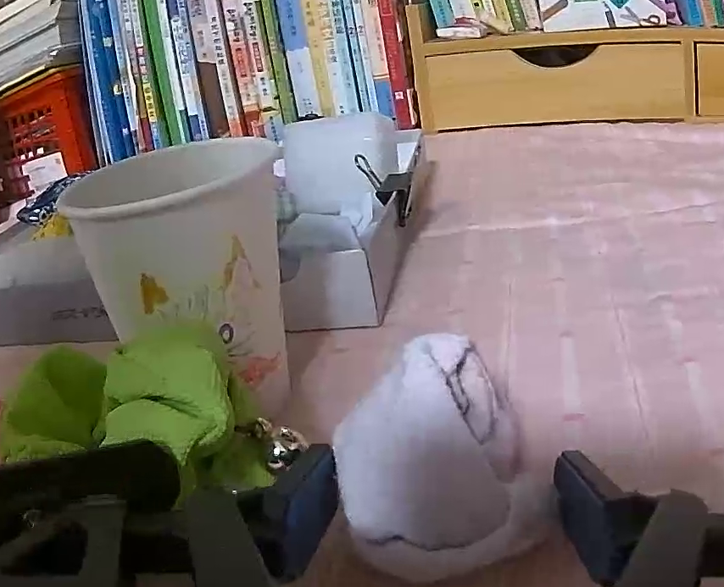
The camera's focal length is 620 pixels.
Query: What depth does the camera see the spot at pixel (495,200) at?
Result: 0.369 m
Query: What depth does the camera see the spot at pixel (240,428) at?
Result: 0.158 m
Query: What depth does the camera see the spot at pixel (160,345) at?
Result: 0.163 m
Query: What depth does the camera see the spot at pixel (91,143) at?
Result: 0.640 m
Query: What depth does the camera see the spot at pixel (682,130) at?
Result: 0.443 m
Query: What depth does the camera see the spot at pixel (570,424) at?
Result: 0.179 m
